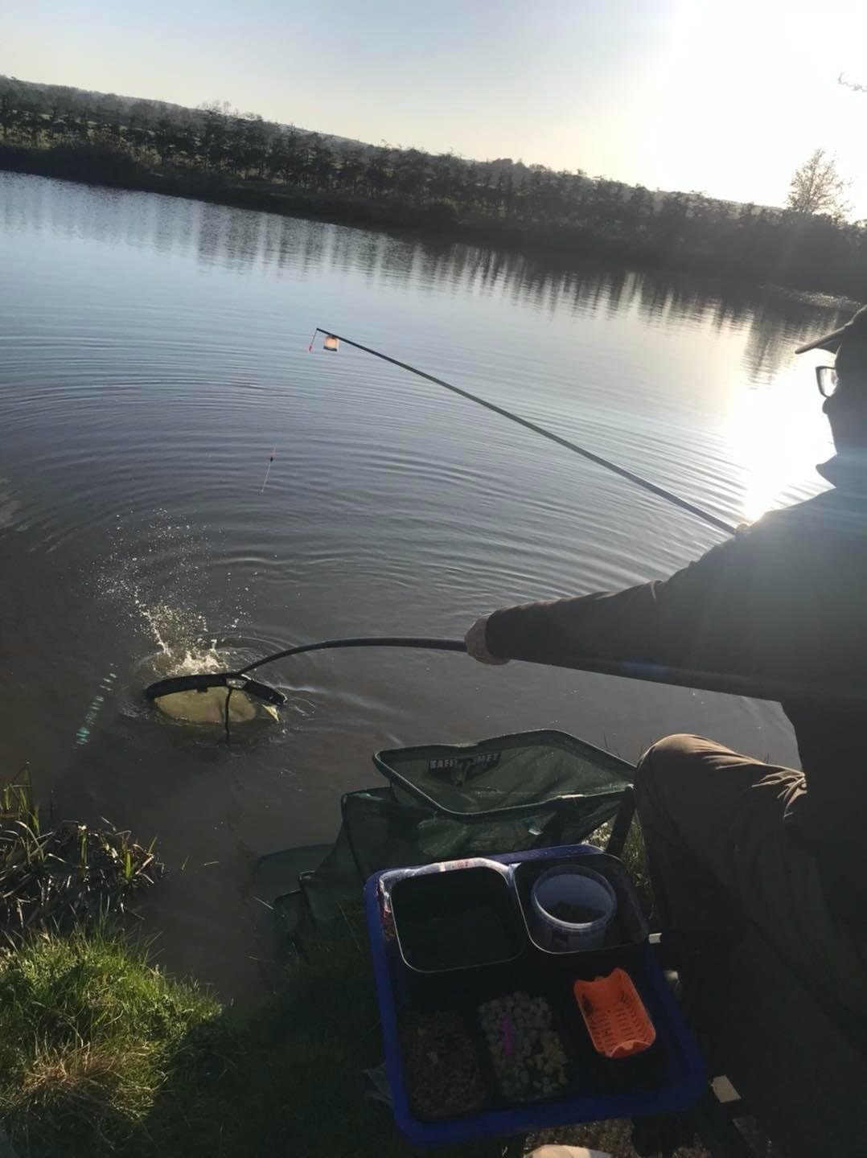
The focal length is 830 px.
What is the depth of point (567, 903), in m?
2.158
